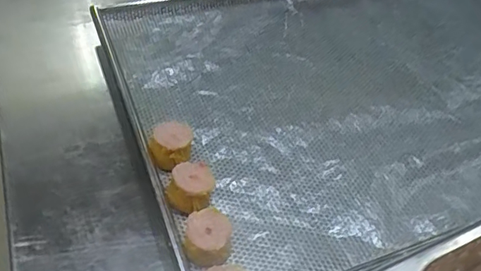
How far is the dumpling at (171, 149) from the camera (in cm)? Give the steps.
Opposite edges: (170, 120), (170, 171)
Actual span ≈ 4.7 cm
Apparent span = 171 - 120 = 51 px
Focal length ≈ 490 px
Depth = focal length * actual span / apparent span = 490 * 4.7 / 51 = 45.2 cm
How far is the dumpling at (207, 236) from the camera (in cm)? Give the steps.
Opposite edges: (209, 206), (209, 267)
Actual span ≈ 5.0 cm
Apparent span = 267 - 206 = 61 px
Depth = focal length * actual span / apparent span = 490 * 5.0 / 61 = 40.2 cm
